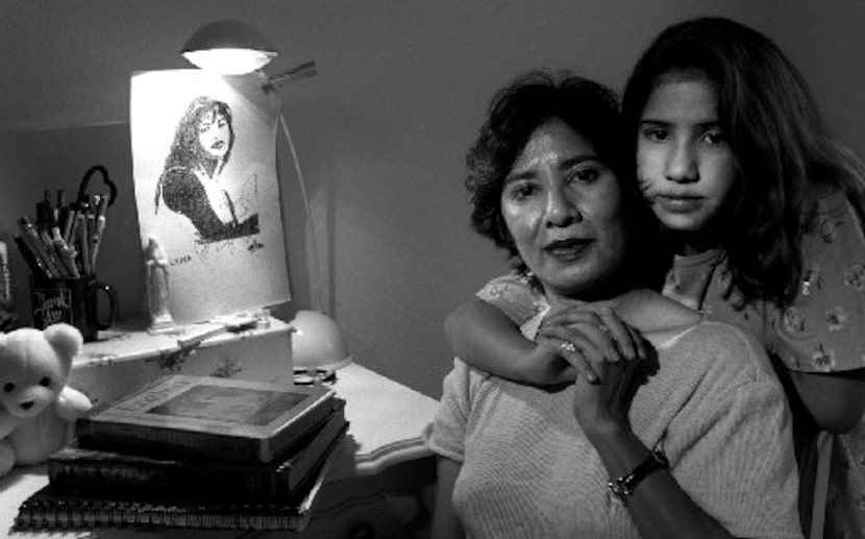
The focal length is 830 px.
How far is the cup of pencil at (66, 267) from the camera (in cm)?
121.9
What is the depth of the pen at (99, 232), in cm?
126.7
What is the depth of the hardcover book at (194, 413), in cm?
96.4
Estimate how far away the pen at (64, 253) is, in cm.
121.9
